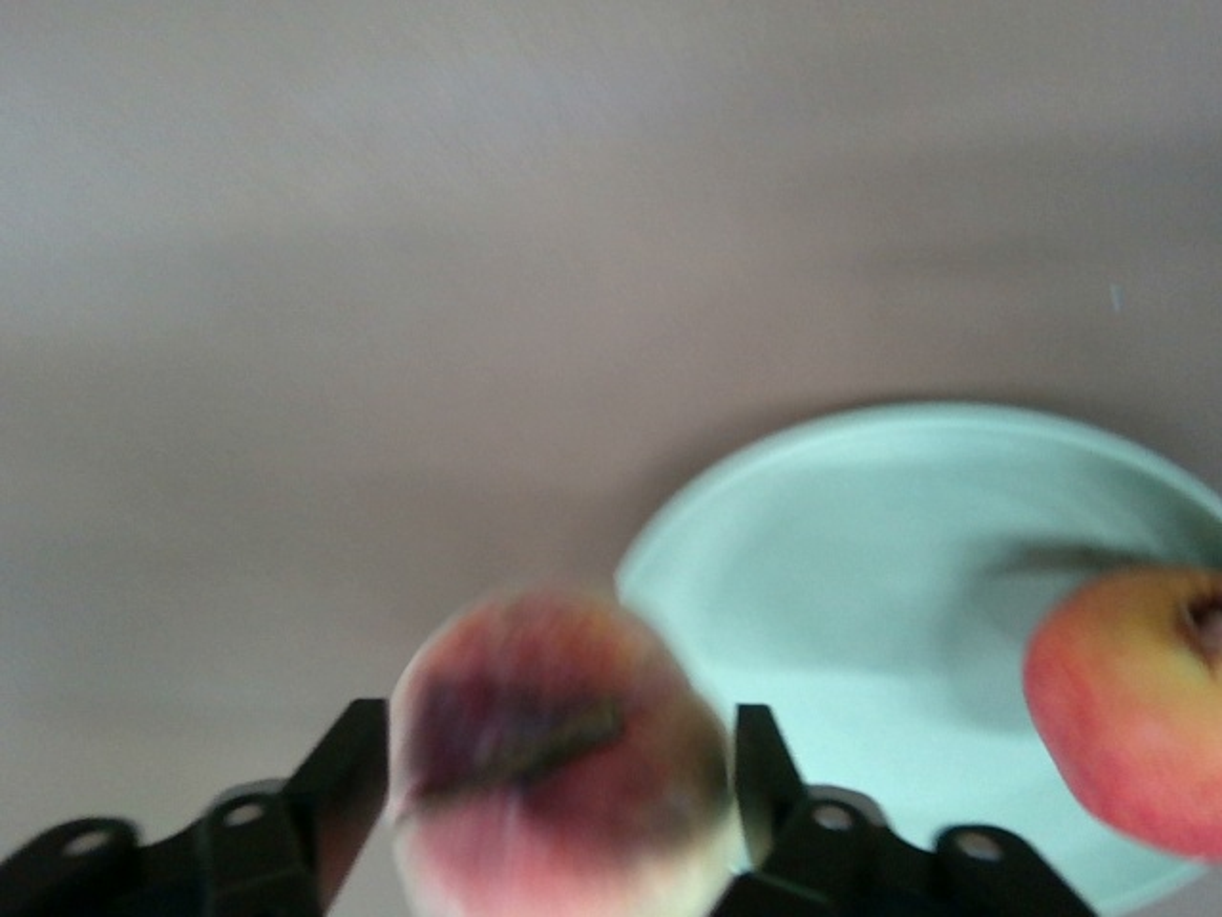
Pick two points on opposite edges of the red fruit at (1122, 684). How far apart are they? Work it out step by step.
Actual size ≈ 6.6 cm
Endpoints: (1122, 572), (1122, 833)
Size in pixels = 833 − 572 = 261 px
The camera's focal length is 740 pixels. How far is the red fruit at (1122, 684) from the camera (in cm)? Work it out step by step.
Depth = focal length × actual size / size in pixels = 740 × 6.6 / 261 = 18.7 cm
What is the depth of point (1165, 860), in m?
0.258
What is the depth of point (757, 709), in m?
0.147
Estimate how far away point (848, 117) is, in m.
0.207
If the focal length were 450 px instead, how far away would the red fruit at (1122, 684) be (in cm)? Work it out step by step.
Depth = focal length × actual size / size in pixels = 450 × 6.6 / 261 = 11.4 cm
